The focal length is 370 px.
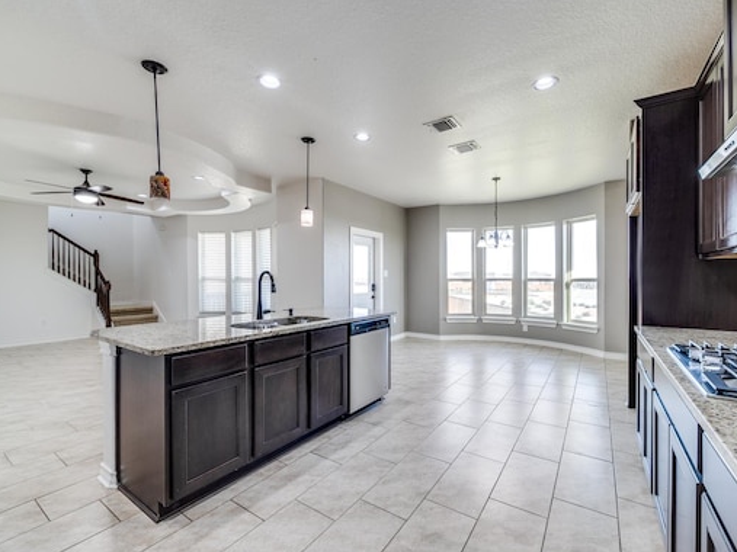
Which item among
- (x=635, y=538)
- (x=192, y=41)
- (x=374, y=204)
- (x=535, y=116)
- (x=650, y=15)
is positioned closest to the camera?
(x=635, y=538)

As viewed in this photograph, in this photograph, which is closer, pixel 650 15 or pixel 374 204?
pixel 650 15

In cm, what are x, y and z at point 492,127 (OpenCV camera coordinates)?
(125, -150, 369)

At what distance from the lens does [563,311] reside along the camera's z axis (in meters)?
6.32

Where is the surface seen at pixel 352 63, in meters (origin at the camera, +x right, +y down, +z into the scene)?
(-0.11, -1.51, 2.66)

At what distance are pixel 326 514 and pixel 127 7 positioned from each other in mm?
3075

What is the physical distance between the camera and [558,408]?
3524 millimetres

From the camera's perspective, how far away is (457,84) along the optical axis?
2.91m

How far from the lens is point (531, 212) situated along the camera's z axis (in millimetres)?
6794

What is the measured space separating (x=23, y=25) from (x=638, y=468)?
191 inches

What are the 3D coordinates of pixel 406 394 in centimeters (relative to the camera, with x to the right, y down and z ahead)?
(44, 135, 412)

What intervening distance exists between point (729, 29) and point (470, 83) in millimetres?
1612

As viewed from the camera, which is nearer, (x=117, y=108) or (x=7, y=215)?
(x=117, y=108)

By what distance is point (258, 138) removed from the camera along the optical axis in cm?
415

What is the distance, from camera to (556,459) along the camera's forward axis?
2564 mm

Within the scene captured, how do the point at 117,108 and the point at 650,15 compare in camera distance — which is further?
the point at 117,108

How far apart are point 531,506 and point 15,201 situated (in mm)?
9598

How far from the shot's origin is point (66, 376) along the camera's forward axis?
514 centimetres

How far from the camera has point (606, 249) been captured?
5618 mm

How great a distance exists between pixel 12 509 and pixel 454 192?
6.20m

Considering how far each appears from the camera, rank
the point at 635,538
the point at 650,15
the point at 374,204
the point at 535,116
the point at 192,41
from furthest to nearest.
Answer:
the point at 374,204, the point at 535,116, the point at 192,41, the point at 650,15, the point at 635,538

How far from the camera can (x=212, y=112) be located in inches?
138

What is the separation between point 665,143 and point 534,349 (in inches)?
178
